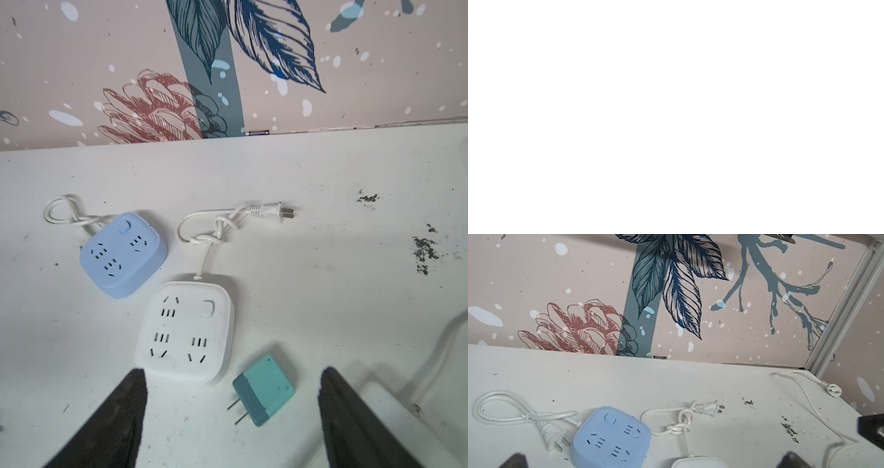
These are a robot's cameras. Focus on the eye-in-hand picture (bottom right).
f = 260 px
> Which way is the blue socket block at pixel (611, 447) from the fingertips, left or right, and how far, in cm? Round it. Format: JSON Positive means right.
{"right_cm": -5}
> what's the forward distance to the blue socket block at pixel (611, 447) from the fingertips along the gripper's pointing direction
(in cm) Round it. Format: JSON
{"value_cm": 18}
